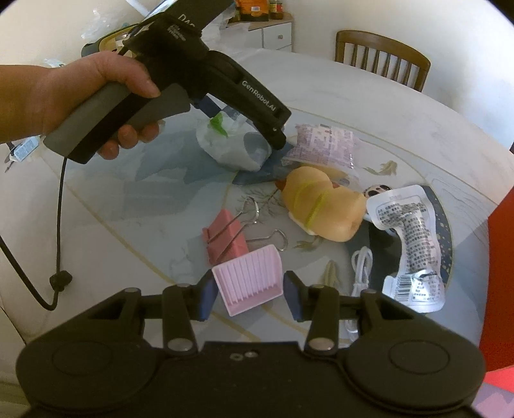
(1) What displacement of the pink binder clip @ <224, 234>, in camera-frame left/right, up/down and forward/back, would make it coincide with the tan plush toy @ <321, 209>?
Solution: right: 71 mm, up: 19 mm and back: 12 mm
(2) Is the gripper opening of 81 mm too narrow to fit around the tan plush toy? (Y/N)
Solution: N
